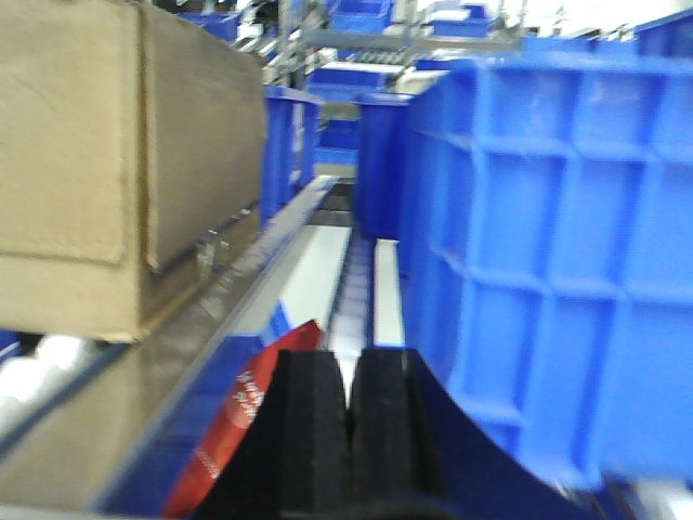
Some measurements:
what is distance of the spot at 643,206 to the camera
Use millimetres. Reply in plain English.
Estimated at 201 millimetres.
Looking at this photo, is the blue bins @ 541,248 or the spot at 31,334 farther from where the picture was taken? Reply in plain English.
The spot at 31,334 is farther.
Let me know the depth of the spot at 25,241. Use millimetres. Reply in plain English.
I'd say 310 millimetres.
Verify: the spot at 604,386 has smaller depth from the camera than the spot at 164,379. (yes/no)
Yes
How far from the camera would you say the spot at 15,393 is in millimetres? Reply in plain English.
Somewhere near 282 millimetres.
What is the depth value of the spot at 147,226 in millimetres? Reply in plain English.
Estimated at 316 millimetres.
